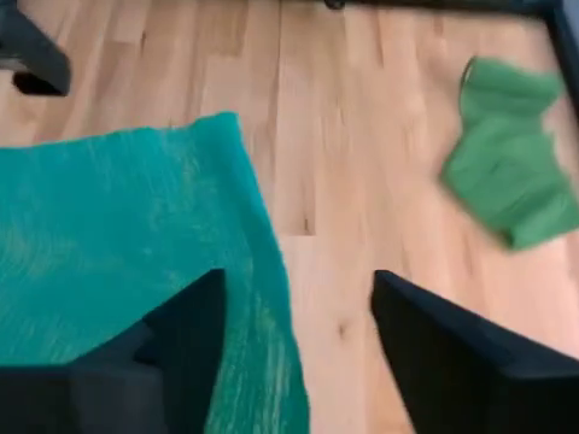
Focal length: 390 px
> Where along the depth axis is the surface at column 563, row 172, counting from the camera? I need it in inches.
About 17.7 inches
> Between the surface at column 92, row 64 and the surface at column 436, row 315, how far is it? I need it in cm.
About 49.6 centimeters
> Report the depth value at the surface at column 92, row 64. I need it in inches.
About 17.6 inches
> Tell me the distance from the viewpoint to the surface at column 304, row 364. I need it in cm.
About 34.2 centimeters
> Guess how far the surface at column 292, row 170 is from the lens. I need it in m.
About 0.419 meters
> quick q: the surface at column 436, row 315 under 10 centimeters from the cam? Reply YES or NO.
YES
